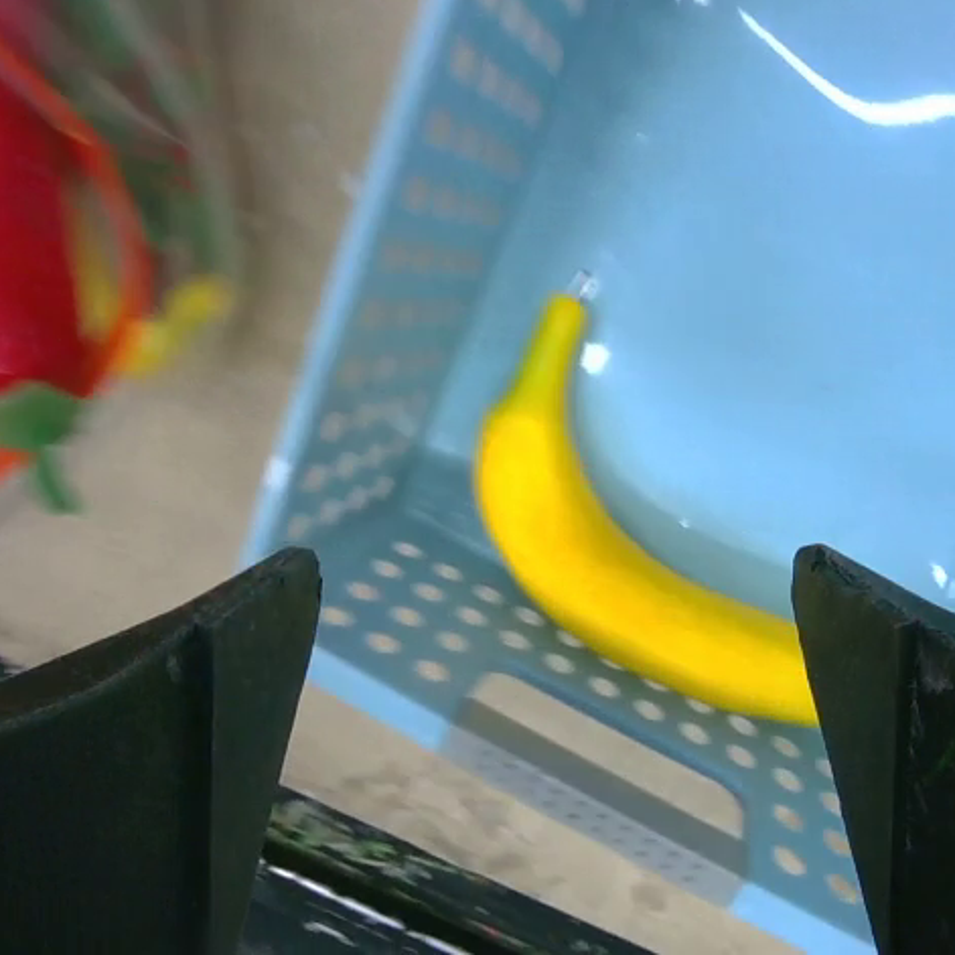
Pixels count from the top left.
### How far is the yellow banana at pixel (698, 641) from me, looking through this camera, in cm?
I'd say 22.6 cm.

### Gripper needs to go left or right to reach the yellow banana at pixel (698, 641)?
Right, as far as I can tell.

